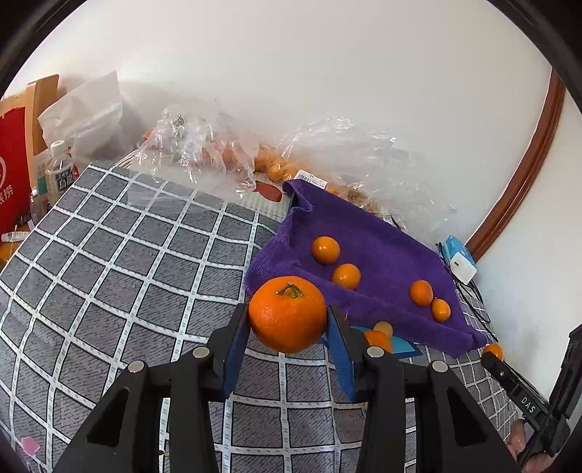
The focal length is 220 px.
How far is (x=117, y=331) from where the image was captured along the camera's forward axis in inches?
4.82

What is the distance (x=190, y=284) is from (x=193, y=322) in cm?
3.9

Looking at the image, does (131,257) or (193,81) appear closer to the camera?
(131,257)

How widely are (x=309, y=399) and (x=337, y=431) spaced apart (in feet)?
0.124

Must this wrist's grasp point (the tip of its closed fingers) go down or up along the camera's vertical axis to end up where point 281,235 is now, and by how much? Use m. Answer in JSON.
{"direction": "up", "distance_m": 0.051}

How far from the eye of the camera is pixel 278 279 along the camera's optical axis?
0.381ft

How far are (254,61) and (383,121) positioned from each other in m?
0.301

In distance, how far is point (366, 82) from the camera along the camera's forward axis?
1.125ft

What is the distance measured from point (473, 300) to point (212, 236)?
0.615m

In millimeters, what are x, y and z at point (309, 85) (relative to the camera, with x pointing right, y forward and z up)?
(45, 358, 338)

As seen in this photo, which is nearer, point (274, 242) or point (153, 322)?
point (153, 322)

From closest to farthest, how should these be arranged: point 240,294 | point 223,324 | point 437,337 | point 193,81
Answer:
point 223,324 → point 240,294 → point 437,337 → point 193,81

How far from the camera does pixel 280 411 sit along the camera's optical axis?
0.437 ft

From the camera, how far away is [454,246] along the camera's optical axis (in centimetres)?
49.5

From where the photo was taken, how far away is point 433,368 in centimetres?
6.2

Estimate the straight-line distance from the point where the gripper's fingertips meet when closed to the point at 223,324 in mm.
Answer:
62

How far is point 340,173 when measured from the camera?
1.384 feet

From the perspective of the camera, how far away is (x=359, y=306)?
0.208 m

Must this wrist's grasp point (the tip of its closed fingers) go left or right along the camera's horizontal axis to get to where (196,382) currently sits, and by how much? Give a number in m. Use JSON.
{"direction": "left", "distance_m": 0.029}

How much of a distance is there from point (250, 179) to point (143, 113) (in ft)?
1.290

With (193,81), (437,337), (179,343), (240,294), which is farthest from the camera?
(193,81)

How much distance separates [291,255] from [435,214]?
42.2 centimetres

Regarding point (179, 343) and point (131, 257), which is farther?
point (131, 257)

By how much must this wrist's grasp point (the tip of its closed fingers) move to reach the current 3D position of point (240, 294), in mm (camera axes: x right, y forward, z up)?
(-41, 58, -2)

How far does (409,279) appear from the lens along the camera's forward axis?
0.337 metres

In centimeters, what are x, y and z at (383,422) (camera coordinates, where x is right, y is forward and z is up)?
(2.6, 4.4, -4.6)

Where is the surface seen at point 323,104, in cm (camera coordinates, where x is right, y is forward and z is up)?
(7.3, 38.3, 30.6)
